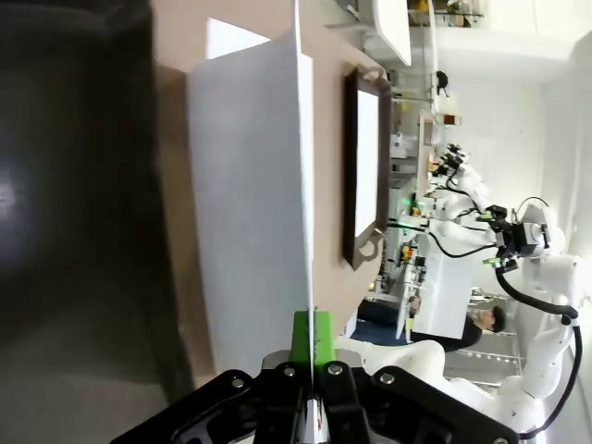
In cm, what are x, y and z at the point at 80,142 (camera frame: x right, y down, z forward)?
(-12.8, -5.0, 16.7)

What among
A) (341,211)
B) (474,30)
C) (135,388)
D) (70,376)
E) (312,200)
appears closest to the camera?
(70,376)

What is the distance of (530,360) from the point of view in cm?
71.5

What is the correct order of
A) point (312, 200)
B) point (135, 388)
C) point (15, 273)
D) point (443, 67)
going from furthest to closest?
point (443, 67)
point (312, 200)
point (135, 388)
point (15, 273)

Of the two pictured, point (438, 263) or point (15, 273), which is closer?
point (15, 273)

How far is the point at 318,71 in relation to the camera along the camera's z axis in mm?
454

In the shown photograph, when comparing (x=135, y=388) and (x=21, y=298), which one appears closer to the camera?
(x=21, y=298)

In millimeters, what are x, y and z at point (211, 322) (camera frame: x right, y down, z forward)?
(-75, 86, 285)

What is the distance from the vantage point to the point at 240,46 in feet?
0.96

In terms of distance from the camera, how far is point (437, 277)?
248.4cm

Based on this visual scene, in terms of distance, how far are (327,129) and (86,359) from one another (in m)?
0.45

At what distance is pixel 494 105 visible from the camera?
431.2 cm

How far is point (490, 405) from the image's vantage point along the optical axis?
743 mm

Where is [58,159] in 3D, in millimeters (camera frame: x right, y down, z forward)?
(-136, -39, 156)

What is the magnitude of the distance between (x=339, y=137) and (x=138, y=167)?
41.0 cm

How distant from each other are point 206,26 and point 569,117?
5.19m

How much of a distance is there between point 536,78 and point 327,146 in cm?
535.0

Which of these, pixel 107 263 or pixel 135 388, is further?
pixel 135 388

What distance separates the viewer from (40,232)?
5.93 inches

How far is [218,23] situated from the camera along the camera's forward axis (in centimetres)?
26.0

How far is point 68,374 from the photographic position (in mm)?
169

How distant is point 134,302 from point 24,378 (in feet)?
0.33

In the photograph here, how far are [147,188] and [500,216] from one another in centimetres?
71.7
